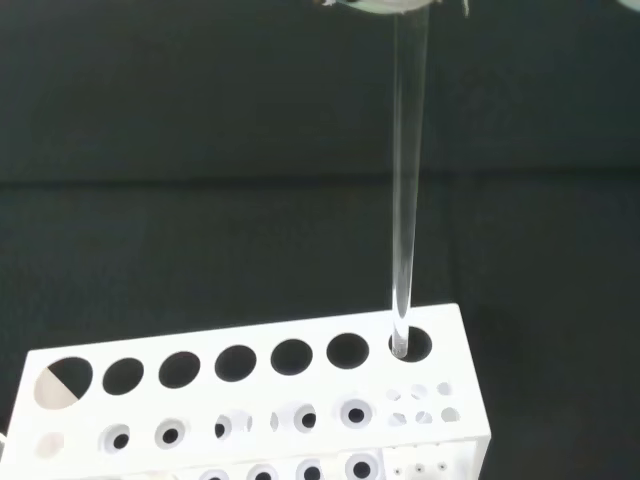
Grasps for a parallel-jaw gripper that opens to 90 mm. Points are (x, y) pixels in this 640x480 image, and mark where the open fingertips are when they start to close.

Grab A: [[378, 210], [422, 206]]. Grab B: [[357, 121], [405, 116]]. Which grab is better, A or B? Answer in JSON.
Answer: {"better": "A", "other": "off_balance"}

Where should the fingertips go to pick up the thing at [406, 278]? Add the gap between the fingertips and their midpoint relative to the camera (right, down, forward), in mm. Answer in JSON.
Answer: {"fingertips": [[371, 222], [436, 227]], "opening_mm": 50, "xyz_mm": [62, -12, 466]}

